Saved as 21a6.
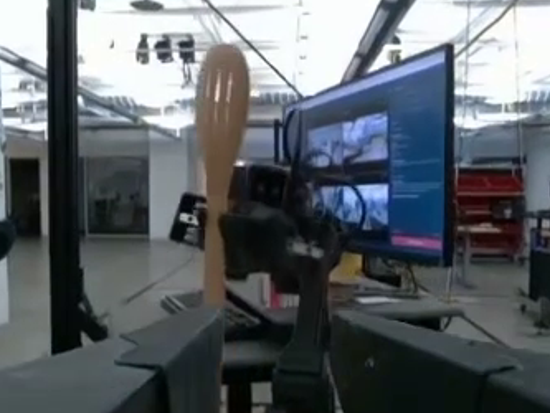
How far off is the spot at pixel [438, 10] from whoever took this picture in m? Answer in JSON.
{"answer_m": 4.48}
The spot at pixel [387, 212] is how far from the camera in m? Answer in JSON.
{"answer_m": 1.21}
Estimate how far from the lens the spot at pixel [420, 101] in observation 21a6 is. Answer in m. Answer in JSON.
{"answer_m": 1.10}
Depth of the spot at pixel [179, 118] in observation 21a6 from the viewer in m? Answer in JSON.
{"answer_m": 5.35}
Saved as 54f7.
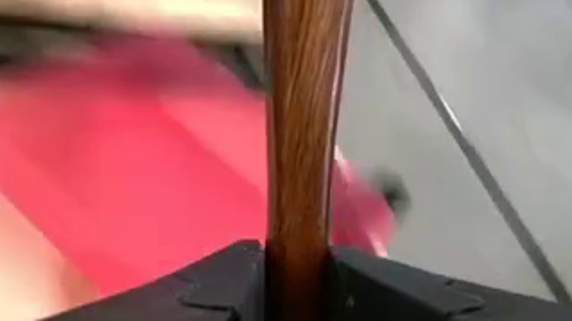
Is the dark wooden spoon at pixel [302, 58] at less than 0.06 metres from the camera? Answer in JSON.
{"answer": false}
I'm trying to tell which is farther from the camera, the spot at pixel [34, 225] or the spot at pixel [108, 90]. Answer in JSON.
{"answer": "spot at pixel [108, 90]"}
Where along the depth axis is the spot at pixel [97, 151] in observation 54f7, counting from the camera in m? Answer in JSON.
{"answer_m": 0.45}
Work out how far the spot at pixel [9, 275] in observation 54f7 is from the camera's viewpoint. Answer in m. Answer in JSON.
{"answer_m": 0.36}
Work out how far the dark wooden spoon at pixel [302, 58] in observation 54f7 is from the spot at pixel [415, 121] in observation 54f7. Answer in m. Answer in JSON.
{"answer_m": 2.24}
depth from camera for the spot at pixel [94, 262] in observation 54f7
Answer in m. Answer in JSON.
{"answer_m": 0.37}
